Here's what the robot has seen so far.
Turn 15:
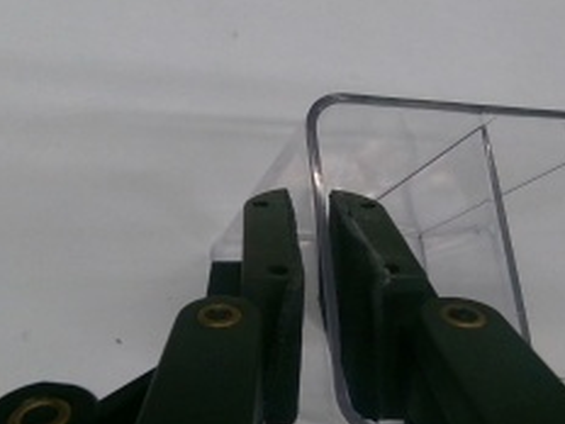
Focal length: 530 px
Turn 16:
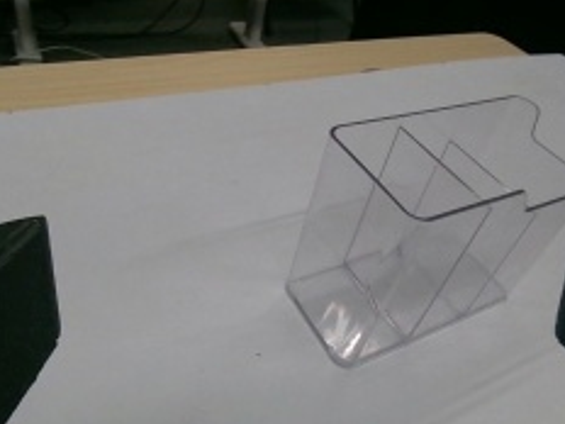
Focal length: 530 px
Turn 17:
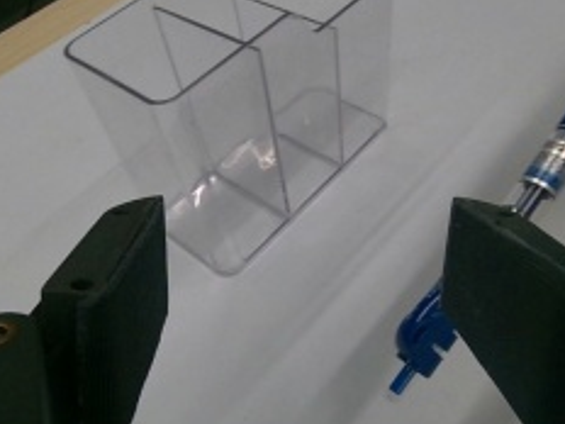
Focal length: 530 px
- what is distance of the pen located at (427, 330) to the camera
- Around 15.4 cm
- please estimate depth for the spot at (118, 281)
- Around 7.7 cm
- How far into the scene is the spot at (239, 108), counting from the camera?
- Around 19.0 cm
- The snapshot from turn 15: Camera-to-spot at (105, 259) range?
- Around 17.9 cm
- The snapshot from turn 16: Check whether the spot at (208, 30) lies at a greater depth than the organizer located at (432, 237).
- Yep
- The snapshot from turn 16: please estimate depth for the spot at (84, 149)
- Around 34.5 cm
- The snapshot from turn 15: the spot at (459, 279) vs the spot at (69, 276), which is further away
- The spot at (459, 279)
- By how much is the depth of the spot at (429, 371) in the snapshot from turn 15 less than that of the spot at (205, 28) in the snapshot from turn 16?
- 184.4 cm
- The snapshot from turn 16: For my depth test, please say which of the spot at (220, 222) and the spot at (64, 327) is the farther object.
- The spot at (220, 222)
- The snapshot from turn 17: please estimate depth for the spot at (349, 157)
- Around 27.6 cm
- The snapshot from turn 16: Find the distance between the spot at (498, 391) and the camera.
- Around 26.5 cm
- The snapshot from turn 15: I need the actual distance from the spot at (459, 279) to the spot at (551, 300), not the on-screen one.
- Around 4.7 cm
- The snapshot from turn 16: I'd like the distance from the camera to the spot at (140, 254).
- Around 28.8 cm
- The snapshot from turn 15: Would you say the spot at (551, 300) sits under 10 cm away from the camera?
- Nope
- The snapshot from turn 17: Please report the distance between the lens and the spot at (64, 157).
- Around 31.2 cm
